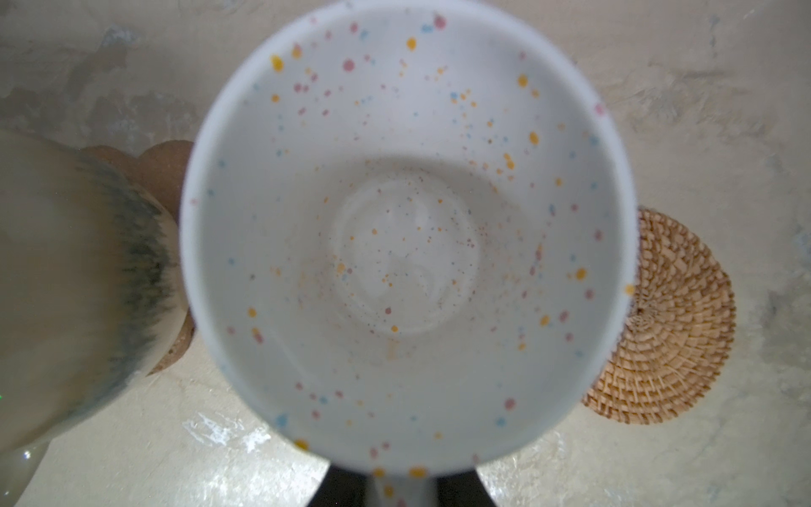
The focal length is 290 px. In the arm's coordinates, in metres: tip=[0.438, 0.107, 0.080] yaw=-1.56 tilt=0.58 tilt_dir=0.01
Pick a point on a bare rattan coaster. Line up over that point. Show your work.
Bare rattan coaster: pixel (676, 324)
Spot straight below the gripper: (397, 413)
Offset right in the image ~ 0.151 m
Offset up in the image ~ 0.020 m
Image right, in the arm's axes = (cos(yaw), sin(yaw)) = (cos(-1.56), sin(-1.56)) = (0.011, -1.000)
Image up, in the arm's axes = (-sin(yaw), cos(yaw)) = (1.000, 0.011)
Move = offset right * image right + offset up * image up = 0.151 * (0.011, -1.000) + 0.020 * (1.000, 0.011) = (0.022, -0.151) m
Goal = tip + move = (0.438, 0.107) + (0.022, -0.151) = (0.460, -0.044) m
Length of the move = sqrt(0.022**2 + (-0.151)**2) = 0.153 m
Lined up already (within 0.02 m)? 0.153 >= 0.02, so no
